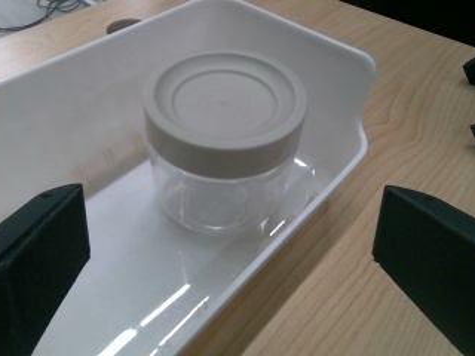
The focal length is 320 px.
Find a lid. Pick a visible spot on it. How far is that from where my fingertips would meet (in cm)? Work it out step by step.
Where the fingertips would meet: pixel (232, 196), depth ≈ 11.2 cm
Lid: pixel (226, 100), depth ≈ 15.7 cm
Forward = object depth - fingertip depth = 15.7 - 11.2 = 4.5 cm
Right of the fingertips ≈ 0.1 cm
Down from the fingertips ≈ -4.4 cm
Straight-line distance = √(forward² + right² + down²) = √(4.5² + 0.1² + (-4.4)²) = 6.3 cm
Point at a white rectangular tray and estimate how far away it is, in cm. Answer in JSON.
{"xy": [45, 131], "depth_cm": 18.6}
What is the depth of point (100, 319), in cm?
17.5
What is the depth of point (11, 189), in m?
0.188
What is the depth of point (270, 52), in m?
0.213
